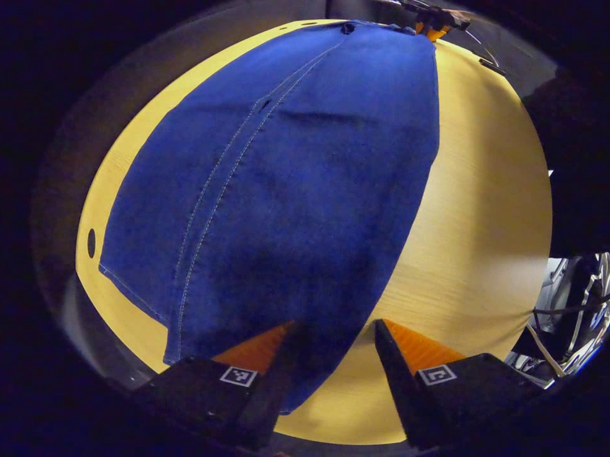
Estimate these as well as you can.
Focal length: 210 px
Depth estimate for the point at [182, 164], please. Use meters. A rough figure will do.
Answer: About 0.18 m.
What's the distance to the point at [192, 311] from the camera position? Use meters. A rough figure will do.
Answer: It's roughly 0.16 m from the lens.
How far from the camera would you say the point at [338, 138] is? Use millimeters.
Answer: 175 mm.
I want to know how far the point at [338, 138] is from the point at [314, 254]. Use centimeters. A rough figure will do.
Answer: Approximately 12 cm.
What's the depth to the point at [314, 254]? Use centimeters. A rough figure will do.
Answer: The point at [314, 254] sits about 16 cm away.
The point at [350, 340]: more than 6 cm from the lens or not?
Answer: Yes.
